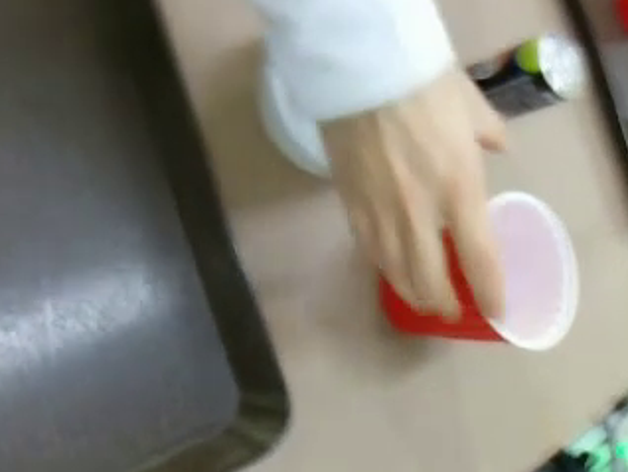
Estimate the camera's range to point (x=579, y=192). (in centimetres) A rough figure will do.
Approximately 66 centimetres.

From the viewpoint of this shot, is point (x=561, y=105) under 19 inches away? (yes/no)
No

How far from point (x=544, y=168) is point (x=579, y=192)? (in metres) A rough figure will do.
Around 0.06 metres.

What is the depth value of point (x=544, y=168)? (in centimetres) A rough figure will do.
63 centimetres or so.

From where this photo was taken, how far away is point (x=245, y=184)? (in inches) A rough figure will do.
It's roughly 18 inches from the lens.

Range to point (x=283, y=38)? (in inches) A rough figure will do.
About 13 inches.

